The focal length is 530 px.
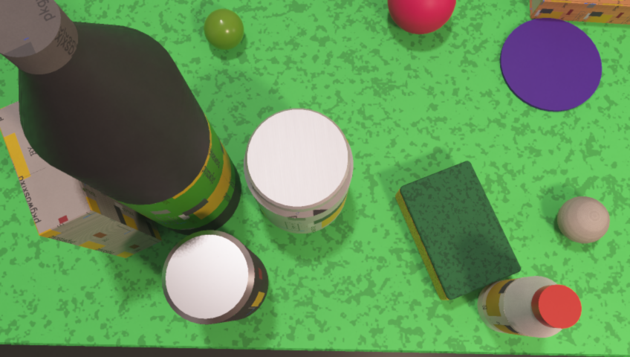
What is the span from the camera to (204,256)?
37.8 centimetres

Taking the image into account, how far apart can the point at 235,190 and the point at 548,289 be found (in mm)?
268

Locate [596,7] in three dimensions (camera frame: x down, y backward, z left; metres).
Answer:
(-0.169, -0.529, -0.279)

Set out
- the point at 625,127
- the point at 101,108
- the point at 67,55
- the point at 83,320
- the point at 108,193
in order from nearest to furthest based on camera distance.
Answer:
the point at 67,55 < the point at 101,108 < the point at 108,193 < the point at 83,320 < the point at 625,127

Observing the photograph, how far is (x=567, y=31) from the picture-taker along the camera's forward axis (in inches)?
21.56

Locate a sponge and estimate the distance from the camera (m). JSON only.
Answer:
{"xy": [456, 231], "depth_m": 0.468}

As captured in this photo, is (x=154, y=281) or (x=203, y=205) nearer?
(x=203, y=205)

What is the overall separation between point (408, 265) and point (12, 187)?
387 mm

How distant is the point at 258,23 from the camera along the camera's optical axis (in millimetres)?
556

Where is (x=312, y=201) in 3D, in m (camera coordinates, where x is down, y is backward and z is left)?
(0.017, -0.394, 0.002)

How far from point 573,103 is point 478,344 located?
0.835 ft

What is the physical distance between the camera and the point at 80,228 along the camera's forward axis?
0.367 m

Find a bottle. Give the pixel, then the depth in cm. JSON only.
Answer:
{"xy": [529, 306], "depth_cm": 38.9}

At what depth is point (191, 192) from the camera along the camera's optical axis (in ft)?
1.211

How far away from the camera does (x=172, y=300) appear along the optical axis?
0.370m

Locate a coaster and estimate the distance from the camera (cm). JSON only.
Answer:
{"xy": [550, 65], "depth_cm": 53.9}

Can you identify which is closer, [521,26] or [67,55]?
[67,55]

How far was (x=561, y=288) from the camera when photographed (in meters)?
0.375

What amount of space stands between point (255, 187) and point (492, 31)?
0.319 m

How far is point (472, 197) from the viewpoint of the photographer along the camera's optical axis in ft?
1.560
